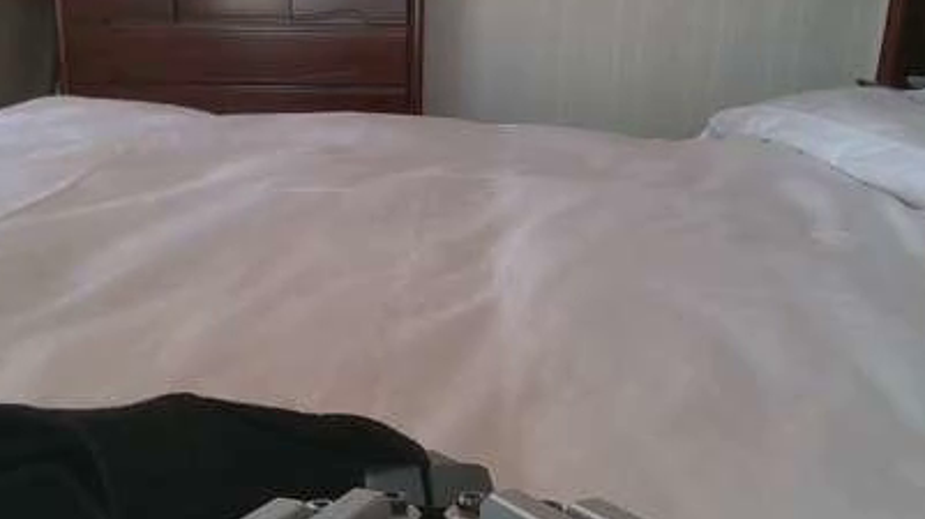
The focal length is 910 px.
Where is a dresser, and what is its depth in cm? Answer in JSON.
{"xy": [215, 28], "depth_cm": 268.7}
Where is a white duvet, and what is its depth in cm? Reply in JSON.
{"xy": [831, 374], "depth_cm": 46.3}
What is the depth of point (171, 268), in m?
0.611
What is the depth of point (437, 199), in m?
0.805
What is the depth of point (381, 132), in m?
1.083
